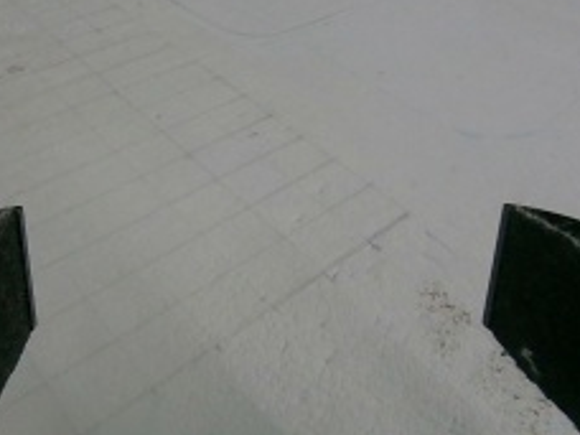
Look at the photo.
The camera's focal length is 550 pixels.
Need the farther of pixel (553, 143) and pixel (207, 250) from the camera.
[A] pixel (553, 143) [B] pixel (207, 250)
A
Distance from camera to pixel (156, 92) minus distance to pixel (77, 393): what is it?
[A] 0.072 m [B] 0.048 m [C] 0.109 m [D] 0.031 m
C
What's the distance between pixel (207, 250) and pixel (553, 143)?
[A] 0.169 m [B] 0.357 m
A
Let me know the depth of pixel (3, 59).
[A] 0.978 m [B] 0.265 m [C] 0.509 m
B
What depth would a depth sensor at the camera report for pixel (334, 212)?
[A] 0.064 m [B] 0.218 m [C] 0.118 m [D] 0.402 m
B
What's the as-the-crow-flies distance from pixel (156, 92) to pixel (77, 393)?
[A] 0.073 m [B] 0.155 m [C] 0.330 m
B
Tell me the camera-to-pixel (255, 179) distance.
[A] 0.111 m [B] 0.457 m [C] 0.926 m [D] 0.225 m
D
